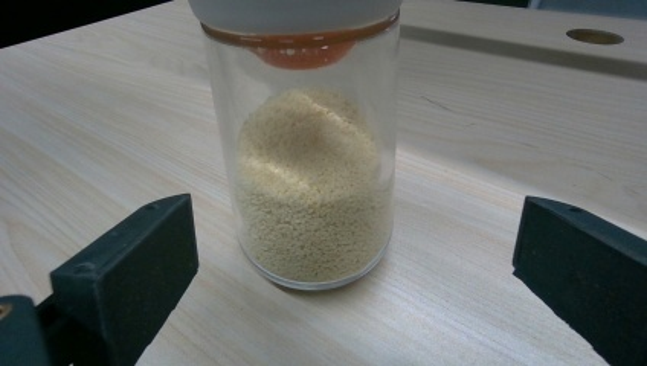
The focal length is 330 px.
**Camera distance of the spot at (80, 112)? (in centimetres)**
Around 32.1 centimeters.

**Camera distance of the spot at (331, 51)? (in centimetres)**
Around 11.4 centimeters.

**Camera distance of the spot at (374, 305)? (in centimetres)**
Around 16.8 centimeters.

**Camera distance of the spot at (412, 130)? (in centimetres)**
Around 28.6 centimeters.

**Camera distance of the spot at (182, 19)? (in centimetres)**
Around 53.6 centimeters.

**Camera distance of the spot at (527, 41)? (in centimetres)**
Around 43.4 centimeters.

**Quick one: depth of the spot at (284, 348)? (in centimetres)**
The spot at (284, 348) sits about 15.3 centimeters away.

